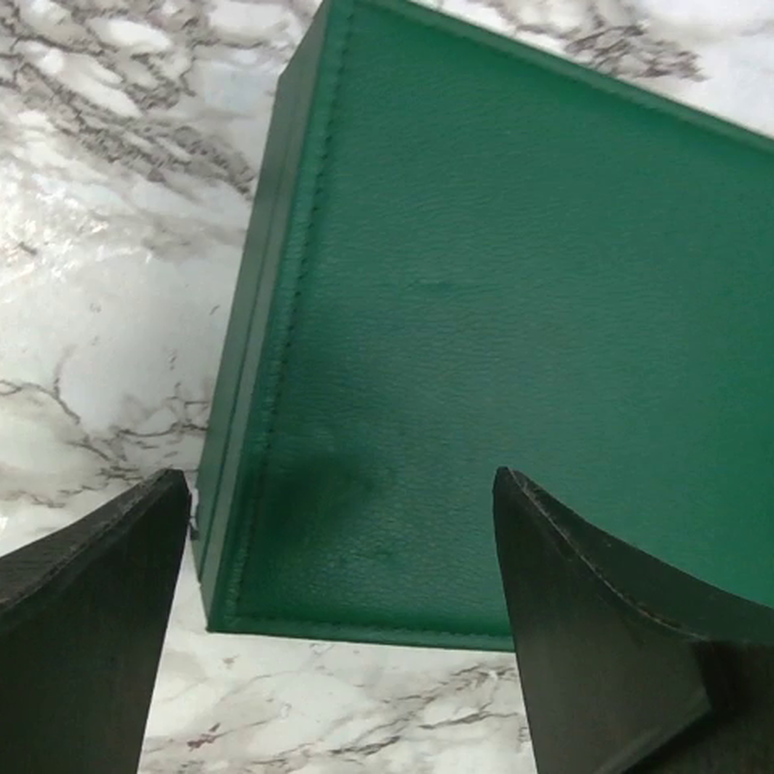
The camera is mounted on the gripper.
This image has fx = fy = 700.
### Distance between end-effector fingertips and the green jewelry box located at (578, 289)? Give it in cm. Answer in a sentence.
The Euclidean distance from the gripper fingertips to the green jewelry box located at (578, 289) is 9.6 cm.

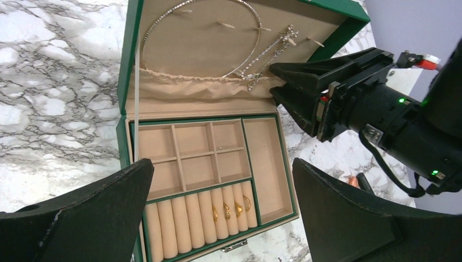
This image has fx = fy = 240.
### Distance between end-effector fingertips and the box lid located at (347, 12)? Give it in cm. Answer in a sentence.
The Euclidean distance from the gripper fingertips to the box lid located at (347, 12) is 19.3 cm.

